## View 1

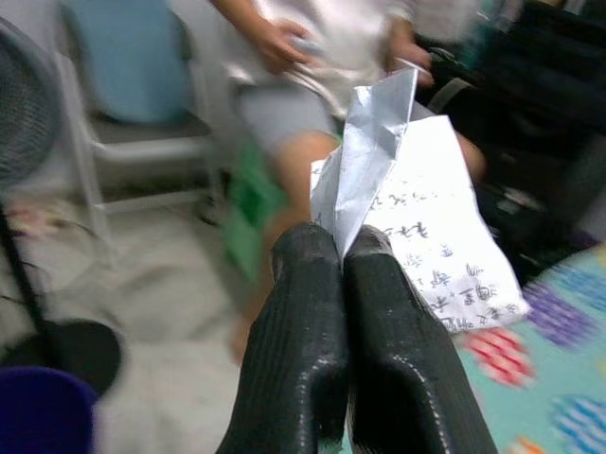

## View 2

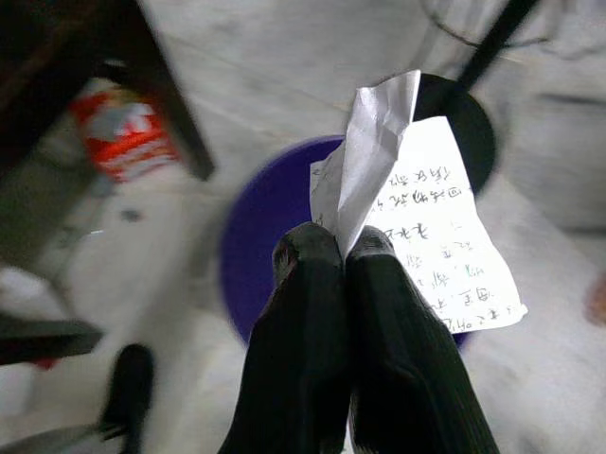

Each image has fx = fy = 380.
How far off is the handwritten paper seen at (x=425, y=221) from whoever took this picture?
0.121 m.
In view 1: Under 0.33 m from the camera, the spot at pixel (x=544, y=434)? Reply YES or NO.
NO
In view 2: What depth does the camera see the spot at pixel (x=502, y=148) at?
It's roughly 0.772 m from the lens.
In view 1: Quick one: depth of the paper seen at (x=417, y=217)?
About 0.120 m.
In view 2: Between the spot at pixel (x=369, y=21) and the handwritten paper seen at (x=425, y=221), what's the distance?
It's about 0.821 m.
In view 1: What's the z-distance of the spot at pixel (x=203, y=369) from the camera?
Estimated at 0.963 m.
